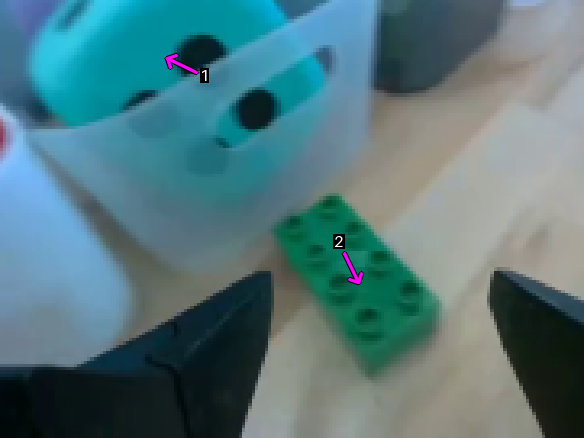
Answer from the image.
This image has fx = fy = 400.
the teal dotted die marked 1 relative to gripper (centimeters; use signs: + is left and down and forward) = [+7, -6, +3]
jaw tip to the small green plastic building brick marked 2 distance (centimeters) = 2
